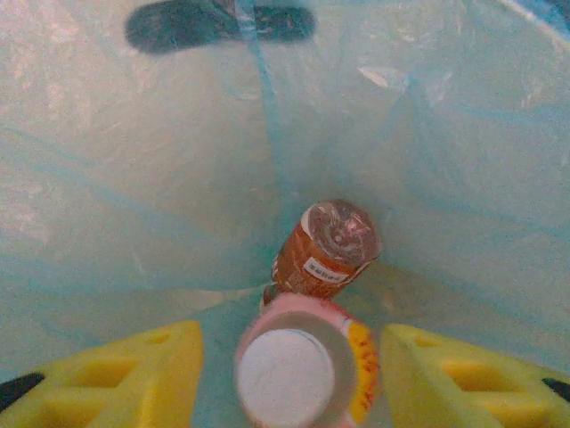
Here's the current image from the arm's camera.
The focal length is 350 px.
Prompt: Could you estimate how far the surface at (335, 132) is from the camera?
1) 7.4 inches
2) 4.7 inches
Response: 1

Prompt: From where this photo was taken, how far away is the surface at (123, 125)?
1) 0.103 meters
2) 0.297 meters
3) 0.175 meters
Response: 3

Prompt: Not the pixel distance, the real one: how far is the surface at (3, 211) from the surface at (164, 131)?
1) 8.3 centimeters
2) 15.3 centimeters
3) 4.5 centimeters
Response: 1

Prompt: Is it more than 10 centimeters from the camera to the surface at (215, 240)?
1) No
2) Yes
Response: 2

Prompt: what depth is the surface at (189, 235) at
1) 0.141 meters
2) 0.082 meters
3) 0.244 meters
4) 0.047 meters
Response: 3

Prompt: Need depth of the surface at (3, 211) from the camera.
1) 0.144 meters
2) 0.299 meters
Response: 1

